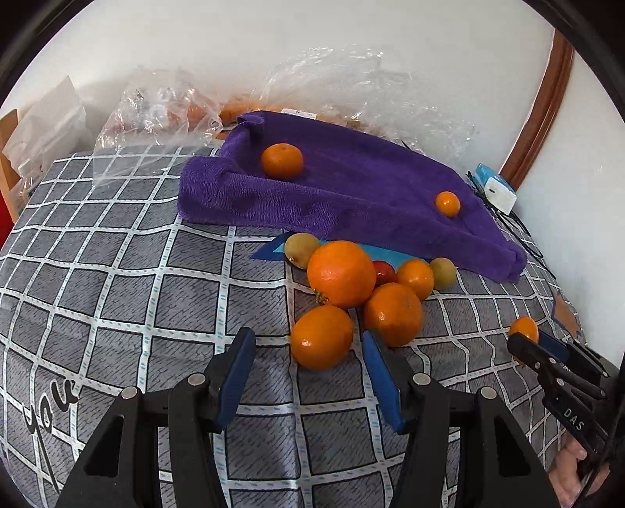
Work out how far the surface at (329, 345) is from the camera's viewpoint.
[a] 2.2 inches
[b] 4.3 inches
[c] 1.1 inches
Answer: b
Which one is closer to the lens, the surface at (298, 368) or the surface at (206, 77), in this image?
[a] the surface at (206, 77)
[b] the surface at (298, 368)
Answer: b
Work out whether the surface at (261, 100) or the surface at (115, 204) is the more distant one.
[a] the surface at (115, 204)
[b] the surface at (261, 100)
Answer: b
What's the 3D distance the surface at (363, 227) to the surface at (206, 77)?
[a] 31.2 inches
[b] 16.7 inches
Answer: b
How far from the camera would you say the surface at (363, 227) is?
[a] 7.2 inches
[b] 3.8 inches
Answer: a
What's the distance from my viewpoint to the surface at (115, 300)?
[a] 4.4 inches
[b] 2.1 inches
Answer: a
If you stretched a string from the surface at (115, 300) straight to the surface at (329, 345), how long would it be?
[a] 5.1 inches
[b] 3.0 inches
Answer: a
